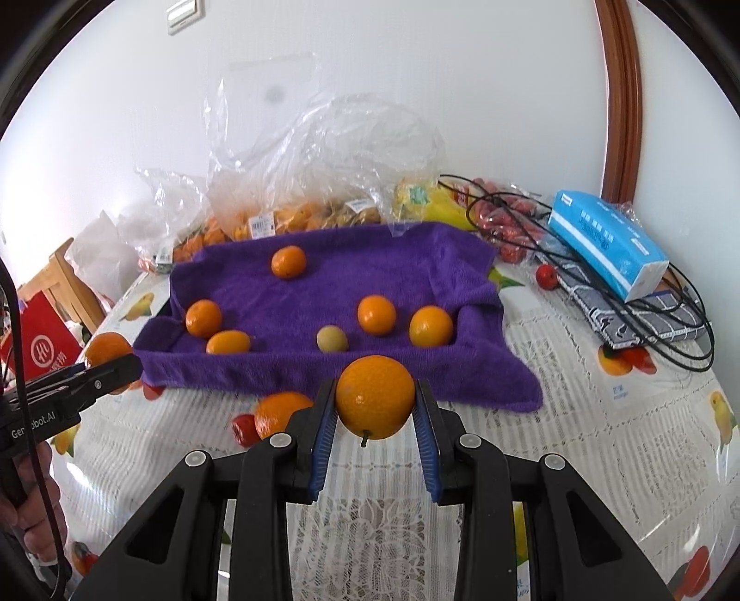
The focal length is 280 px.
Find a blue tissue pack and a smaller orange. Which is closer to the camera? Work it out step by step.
Blue tissue pack: at (613, 245), depth ~ 21.7 cm
Smaller orange: at (289, 261), depth ~ 30.9 cm
Comparison: 21.7 < 30.9
Closer: blue tissue pack
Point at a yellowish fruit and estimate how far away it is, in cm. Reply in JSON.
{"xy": [230, 341], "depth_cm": 21.6}
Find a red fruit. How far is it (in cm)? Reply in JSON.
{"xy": [243, 424], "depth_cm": 16.8}
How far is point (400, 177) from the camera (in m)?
0.328
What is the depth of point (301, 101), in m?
0.353
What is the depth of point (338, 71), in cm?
33.1
